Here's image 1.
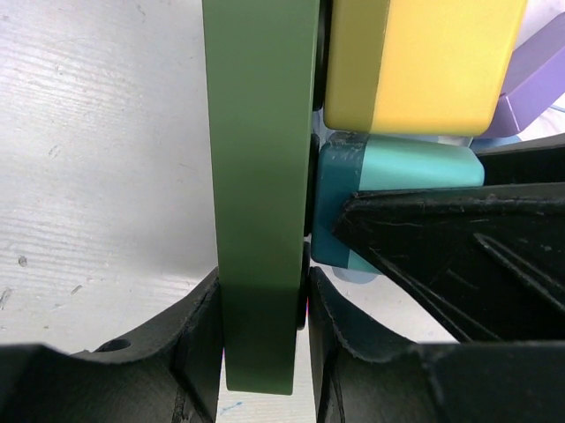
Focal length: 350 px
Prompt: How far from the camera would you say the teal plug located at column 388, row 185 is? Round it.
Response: 0.10 m

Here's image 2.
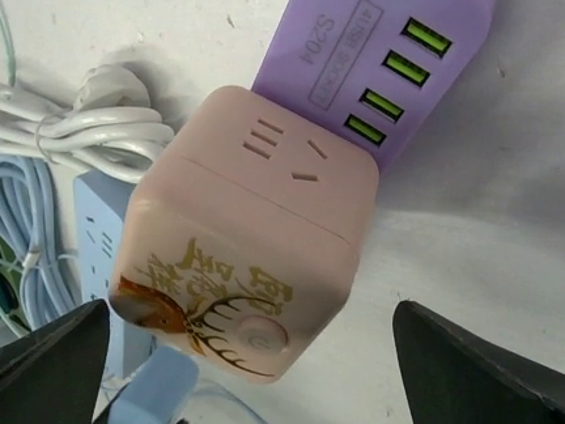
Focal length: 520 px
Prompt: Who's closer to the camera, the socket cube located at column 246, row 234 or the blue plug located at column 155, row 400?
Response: the socket cube

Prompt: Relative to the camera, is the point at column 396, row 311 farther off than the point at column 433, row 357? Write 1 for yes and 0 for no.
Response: 1

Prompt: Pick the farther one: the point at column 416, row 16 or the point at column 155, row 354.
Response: the point at column 155, row 354

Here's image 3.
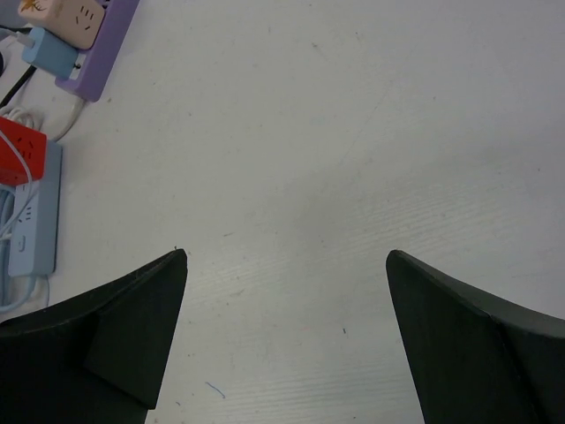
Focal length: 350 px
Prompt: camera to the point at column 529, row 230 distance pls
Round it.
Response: 0.25 m

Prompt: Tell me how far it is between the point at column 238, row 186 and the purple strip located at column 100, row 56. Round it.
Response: 0.26 m

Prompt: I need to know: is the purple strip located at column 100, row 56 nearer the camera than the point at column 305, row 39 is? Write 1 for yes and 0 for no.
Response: 0

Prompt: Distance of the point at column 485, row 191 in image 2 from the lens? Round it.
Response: 0.17 m

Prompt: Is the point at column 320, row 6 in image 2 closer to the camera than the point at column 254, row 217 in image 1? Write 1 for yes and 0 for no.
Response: 0

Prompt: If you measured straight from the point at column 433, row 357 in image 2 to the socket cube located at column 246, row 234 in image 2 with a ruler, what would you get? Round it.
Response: 0.05 m

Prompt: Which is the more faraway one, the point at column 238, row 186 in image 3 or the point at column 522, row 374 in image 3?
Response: the point at column 238, row 186 in image 3

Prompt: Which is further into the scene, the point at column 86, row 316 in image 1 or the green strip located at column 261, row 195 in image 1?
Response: the point at column 86, row 316 in image 1

